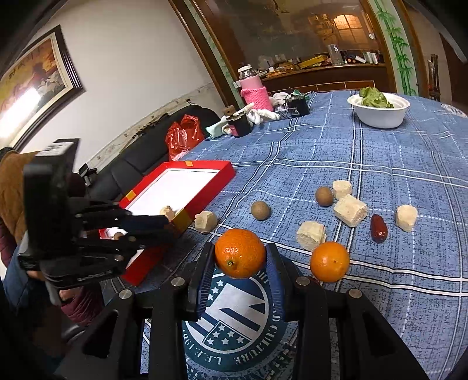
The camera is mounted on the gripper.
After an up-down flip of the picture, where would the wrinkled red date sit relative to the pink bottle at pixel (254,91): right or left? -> right
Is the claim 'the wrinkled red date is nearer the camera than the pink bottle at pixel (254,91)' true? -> yes
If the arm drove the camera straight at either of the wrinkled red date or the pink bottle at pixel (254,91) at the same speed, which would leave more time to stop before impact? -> the pink bottle
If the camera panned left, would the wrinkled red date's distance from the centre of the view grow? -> yes
